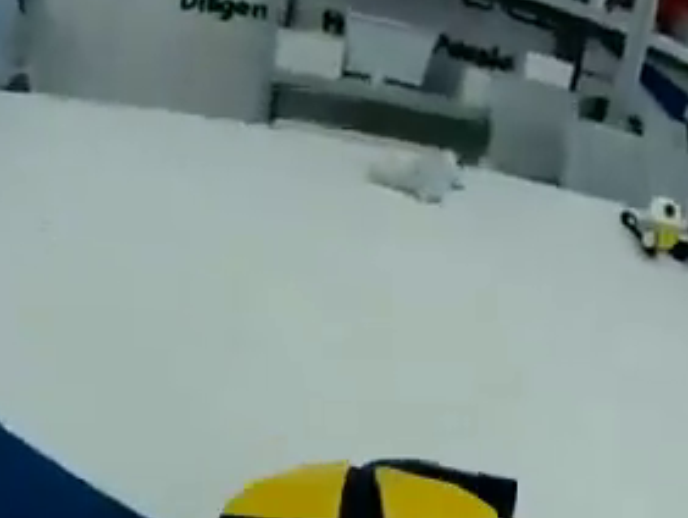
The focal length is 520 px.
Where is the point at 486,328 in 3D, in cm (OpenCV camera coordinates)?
(13.9, 6.9, 49.1)

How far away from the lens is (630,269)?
0.707 meters

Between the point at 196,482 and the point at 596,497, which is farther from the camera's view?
the point at 596,497

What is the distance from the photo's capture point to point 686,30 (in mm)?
2041

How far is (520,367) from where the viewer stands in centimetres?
44.2

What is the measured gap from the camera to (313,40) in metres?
1.914

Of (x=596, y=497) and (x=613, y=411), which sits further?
(x=613, y=411)

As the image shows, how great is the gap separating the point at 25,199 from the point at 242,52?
2.171 metres

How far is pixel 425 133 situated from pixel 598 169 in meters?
1.458

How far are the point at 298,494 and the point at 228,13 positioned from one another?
104.68 inches

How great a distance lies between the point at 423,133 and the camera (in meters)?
2.478

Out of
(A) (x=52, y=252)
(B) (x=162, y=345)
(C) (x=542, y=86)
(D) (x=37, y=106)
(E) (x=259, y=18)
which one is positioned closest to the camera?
(B) (x=162, y=345)

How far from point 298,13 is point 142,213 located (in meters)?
2.146

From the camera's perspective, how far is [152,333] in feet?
1.261

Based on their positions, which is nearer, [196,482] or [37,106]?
[196,482]

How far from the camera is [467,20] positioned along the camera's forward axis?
2382mm

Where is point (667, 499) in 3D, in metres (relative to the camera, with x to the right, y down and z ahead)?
(0.245, 0.189, 0.310)

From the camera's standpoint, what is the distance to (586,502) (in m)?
0.306

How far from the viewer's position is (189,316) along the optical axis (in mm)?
414

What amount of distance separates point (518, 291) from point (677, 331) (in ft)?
0.748

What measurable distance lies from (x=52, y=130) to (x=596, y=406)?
0.853 m

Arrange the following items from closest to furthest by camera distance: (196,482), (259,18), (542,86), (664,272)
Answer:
(196,482), (664,272), (542,86), (259,18)

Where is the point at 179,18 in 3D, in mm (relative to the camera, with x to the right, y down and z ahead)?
(-848, -1217, 2350)
